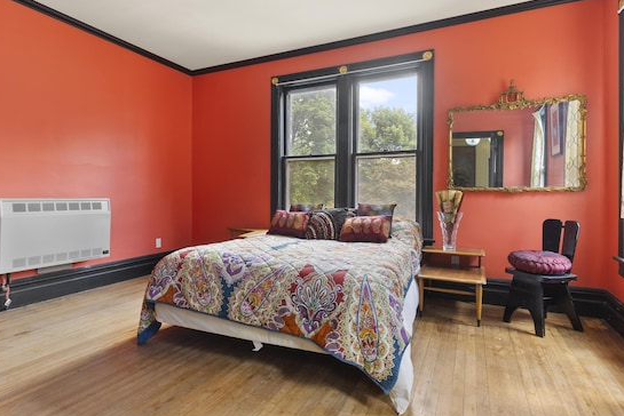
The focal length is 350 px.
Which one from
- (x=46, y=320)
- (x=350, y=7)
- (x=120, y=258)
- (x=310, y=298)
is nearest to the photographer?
(x=310, y=298)

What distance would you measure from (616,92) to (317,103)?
107 inches

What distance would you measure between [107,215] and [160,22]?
2.04 m

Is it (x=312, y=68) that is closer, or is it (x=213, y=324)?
(x=213, y=324)

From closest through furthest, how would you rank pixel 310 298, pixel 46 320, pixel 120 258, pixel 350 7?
pixel 310 298, pixel 46 320, pixel 350 7, pixel 120 258

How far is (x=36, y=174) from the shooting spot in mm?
3113

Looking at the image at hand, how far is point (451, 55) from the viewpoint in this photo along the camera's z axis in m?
3.50

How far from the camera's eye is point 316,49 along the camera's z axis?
13.4ft

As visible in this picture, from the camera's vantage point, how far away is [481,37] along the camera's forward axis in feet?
11.1

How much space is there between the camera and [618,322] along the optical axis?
8.73 ft

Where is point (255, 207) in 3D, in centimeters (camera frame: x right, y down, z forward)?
(-72, -1, 447)

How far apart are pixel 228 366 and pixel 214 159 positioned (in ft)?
10.5

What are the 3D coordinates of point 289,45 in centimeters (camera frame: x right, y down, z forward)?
(-27, -189, 406)

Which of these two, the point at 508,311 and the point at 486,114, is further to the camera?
the point at 486,114

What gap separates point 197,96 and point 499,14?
366 cm

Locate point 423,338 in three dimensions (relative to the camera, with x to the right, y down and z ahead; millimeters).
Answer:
(781, 927, 2525)

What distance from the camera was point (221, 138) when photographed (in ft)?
15.3

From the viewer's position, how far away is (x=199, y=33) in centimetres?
373

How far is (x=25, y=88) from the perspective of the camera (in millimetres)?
3034

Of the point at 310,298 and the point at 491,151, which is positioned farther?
the point at 491,151

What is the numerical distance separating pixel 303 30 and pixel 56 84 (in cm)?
249

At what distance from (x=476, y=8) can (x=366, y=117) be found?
1.39m

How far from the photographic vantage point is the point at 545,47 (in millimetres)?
3181
